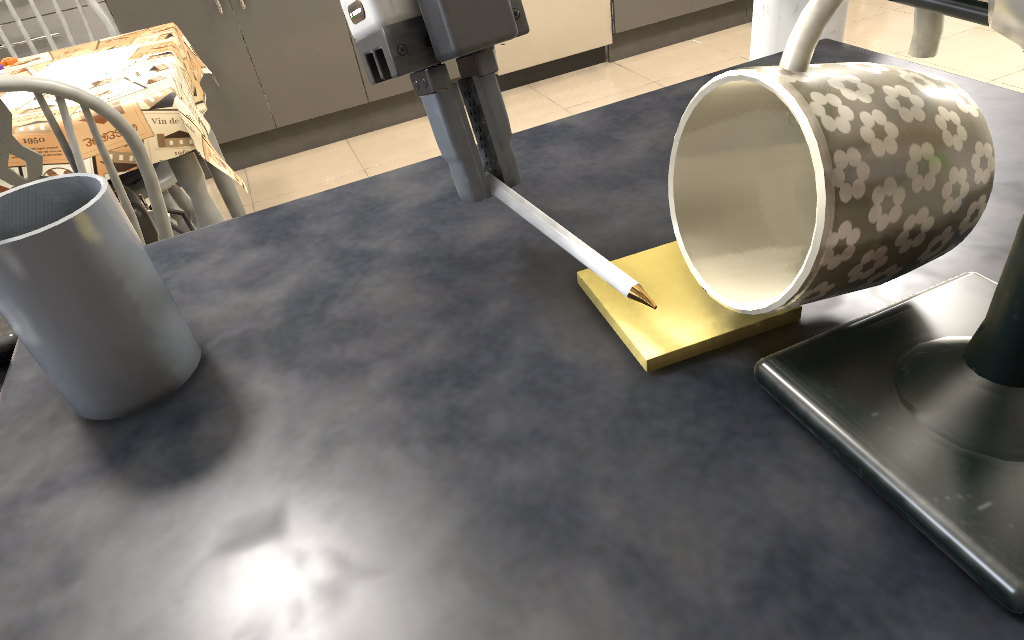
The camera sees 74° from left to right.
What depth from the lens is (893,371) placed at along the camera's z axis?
23.9cm

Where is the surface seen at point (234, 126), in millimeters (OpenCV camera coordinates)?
(-1133, -790, 2757)

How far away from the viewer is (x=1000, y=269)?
292mm

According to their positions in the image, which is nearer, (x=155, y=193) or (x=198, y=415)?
(x=198, y=415)

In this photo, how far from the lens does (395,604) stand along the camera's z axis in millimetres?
209

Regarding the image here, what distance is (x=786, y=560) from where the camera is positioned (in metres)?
0.20

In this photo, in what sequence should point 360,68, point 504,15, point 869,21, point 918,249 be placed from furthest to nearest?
point 869,21
point 360,68
point 504,15
point 918,249

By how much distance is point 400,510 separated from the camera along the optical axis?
237 mm

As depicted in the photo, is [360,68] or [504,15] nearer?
[504,15]

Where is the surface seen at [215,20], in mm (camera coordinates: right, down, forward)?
(-1114, -1125, 2536)

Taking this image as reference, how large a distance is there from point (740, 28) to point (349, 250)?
3617 mm

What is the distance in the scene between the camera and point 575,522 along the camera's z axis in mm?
223

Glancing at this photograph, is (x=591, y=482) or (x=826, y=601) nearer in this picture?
(x=826, y=601)

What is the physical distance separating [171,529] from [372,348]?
0.11 meters

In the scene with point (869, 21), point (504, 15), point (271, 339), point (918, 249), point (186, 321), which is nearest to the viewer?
point (918, 249)

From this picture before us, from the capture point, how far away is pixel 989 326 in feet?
0.68

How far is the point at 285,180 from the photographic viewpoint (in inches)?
108.83

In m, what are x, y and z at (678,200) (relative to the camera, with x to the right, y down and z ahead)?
(0.069, -0.049, 0.279)

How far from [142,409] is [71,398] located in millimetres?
29

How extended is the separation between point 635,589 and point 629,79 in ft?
10.42

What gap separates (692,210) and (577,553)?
14.8cm

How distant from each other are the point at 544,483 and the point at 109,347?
19.0 cm

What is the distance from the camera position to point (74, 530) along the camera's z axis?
252 millimetres
